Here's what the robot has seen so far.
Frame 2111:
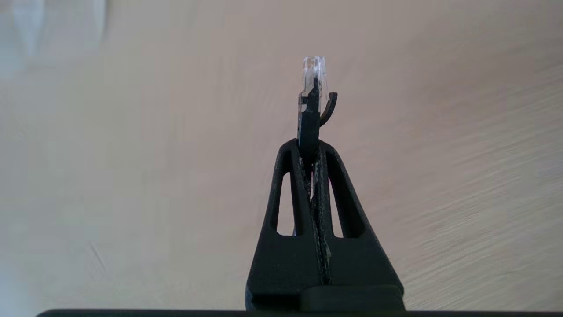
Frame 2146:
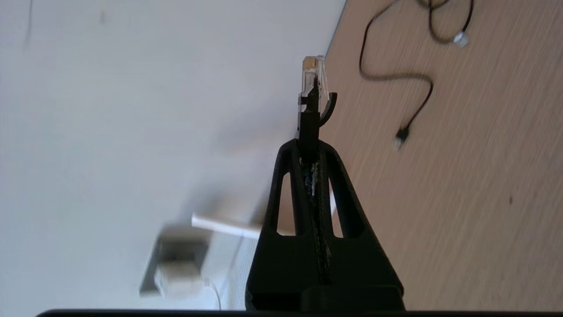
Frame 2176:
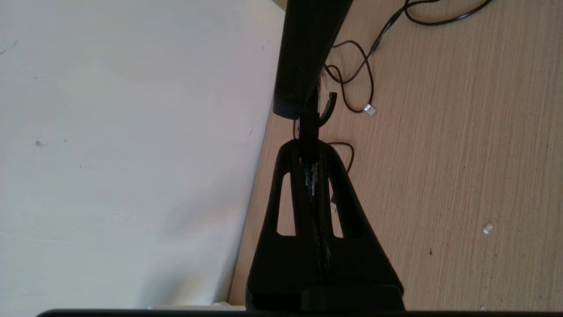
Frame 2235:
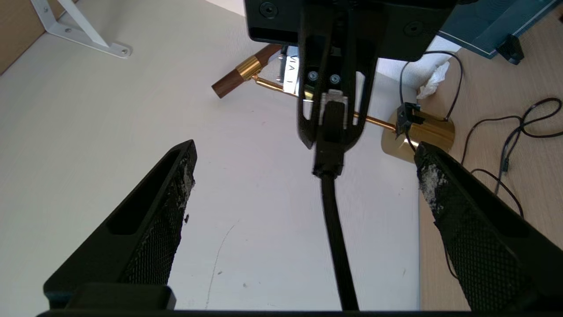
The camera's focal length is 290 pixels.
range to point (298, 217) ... 0.567 m
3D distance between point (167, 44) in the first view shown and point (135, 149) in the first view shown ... 0.075 m
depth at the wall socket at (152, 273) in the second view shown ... 0.433 m
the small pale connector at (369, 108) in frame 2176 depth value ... 0.432 m
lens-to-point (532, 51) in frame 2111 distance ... 0.237 m
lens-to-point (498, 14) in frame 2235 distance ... 0.513 m
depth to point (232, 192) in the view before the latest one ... 0.538 m
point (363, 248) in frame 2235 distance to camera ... 0.569 m
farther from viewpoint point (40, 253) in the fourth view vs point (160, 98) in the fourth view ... Point (160, 98) in the fourth view
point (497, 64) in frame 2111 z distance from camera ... 0.232 m
